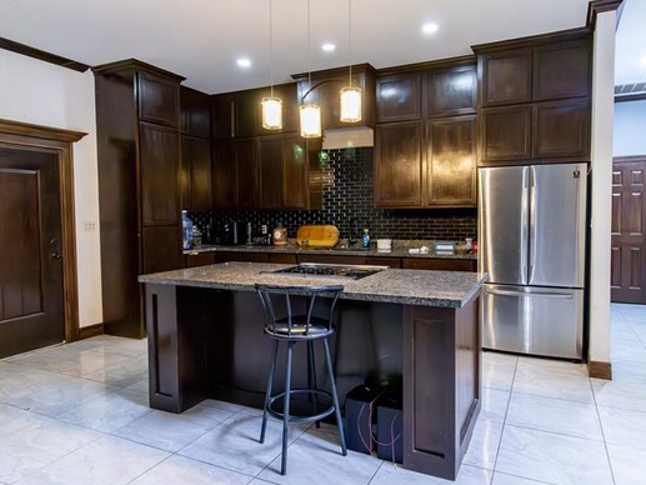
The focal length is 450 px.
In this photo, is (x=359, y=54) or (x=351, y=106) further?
(x=359, y=54)

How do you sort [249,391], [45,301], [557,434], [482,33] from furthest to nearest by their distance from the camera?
[45,301], [482,33], [249,391], [557,434]

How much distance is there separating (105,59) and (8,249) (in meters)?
1.98

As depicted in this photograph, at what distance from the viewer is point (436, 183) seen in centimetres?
445

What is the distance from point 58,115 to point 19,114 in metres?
0.35

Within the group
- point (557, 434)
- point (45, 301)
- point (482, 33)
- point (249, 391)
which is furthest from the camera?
point (45, 301)

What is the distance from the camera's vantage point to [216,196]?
572 centimetres

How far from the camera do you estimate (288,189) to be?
207 inches

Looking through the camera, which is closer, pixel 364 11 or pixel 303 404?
pixel 303 404

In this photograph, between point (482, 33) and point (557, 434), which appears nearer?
point (557, 434)

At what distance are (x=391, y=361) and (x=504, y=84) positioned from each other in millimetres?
2887

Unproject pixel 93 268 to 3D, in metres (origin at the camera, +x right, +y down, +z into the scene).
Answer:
(-2.41, 0.27, 4.80)

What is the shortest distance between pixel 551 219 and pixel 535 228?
0.48 feet

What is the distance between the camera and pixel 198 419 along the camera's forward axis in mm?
2789

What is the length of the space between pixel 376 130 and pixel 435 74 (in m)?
0.79

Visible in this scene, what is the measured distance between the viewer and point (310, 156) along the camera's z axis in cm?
516

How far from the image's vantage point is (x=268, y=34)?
3786 mm

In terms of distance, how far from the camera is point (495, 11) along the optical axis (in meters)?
3.33

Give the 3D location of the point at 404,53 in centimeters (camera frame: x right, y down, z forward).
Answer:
(76, -177, 417)

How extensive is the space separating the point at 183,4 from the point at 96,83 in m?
2.01

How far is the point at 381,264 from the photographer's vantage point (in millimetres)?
4447

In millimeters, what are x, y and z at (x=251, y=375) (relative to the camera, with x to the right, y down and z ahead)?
(-463, 871, 2948)

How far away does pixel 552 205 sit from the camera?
147 inches
